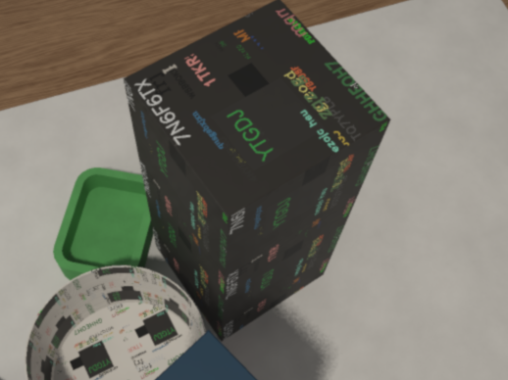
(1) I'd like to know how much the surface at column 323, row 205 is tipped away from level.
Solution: around 90°
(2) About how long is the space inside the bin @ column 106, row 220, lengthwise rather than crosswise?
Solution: around 9 centimeters
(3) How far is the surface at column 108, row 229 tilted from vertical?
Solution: around 90°
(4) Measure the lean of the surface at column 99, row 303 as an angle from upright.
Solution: around 3°
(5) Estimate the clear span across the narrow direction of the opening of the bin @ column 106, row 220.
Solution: around 6 centimeters
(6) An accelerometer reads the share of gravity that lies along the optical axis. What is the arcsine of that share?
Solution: around 62°
